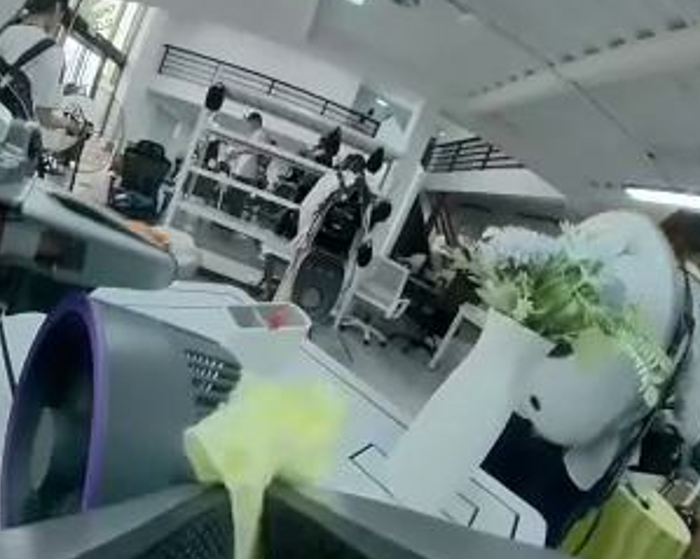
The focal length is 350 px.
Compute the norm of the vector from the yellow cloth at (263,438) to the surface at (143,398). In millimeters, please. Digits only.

58

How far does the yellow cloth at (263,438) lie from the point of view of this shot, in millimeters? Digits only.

78

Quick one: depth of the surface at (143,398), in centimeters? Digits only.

10.5

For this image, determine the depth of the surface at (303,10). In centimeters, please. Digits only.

309.9

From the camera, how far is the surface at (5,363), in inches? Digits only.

10.3

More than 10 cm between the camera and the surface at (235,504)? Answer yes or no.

no

